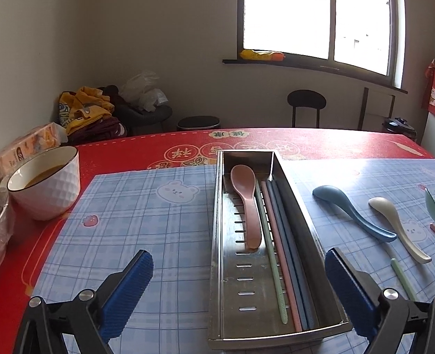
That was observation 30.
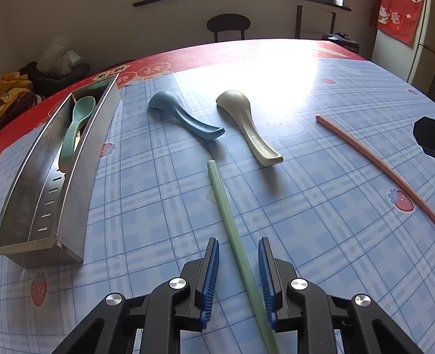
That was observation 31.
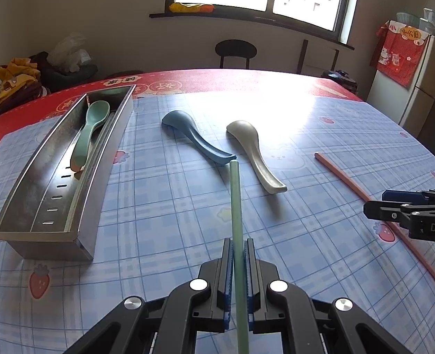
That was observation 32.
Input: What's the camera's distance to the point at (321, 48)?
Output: 127.4 centimetres
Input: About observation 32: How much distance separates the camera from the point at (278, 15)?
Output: 115.4 centimetres
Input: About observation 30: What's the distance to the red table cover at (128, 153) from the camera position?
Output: 45.3 centimetres
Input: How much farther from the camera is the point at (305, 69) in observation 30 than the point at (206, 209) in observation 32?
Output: 95.4 centimetres
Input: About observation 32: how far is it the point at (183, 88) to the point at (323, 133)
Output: 28.4 centimetres
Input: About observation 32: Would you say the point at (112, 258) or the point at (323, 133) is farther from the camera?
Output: The point at (323, 133)
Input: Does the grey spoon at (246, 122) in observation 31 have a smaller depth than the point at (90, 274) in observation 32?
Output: No
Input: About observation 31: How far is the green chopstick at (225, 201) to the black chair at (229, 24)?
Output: 121.9 centimetres
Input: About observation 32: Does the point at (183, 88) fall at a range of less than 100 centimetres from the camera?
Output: Yes
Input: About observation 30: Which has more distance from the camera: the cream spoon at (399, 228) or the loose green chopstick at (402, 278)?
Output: The cream spoon
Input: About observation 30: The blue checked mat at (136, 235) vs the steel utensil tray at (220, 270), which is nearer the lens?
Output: The steel utensil tray
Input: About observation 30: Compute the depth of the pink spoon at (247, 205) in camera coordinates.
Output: 25.0 centimetres
